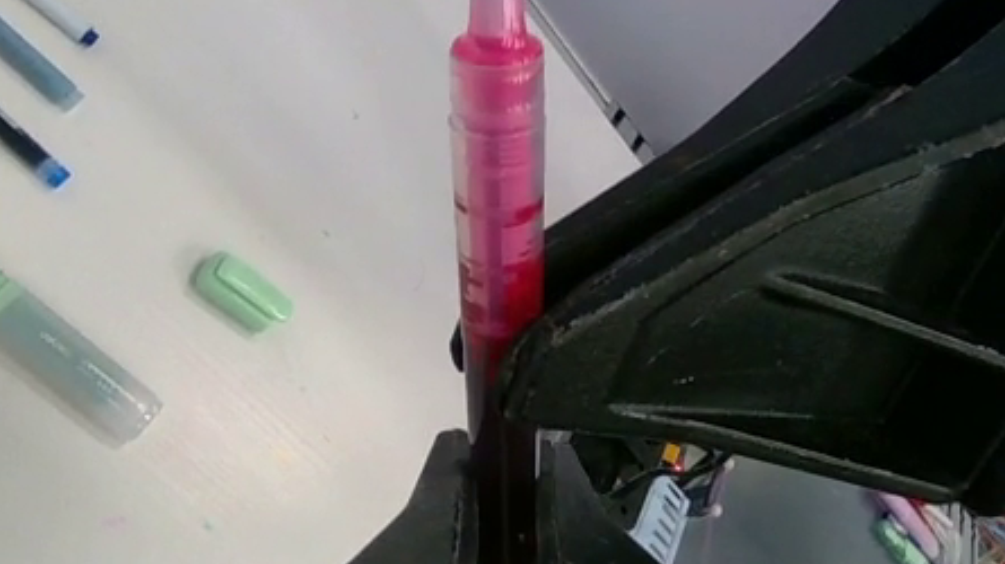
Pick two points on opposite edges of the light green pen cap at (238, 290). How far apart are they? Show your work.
Actual size ≈ 4.6 cm
Edge pixels: (200, 261), (279, 322)
Apparent size = √((279 − 200)² + (322 − 261)²) = 100 px
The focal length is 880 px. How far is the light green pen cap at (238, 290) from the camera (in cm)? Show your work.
Distance = focal length × actual size ÷ apparent size = 880 × 4.6 ÷ 100 = 40.5 cm
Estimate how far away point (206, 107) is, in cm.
45.9
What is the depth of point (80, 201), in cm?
39.4
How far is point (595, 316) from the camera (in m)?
0.10
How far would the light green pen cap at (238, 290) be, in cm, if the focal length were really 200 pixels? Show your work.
Distance = focal length × actual size ÷ apparent size = 200 × 4.6 ÷ 100 = 9.2 cm
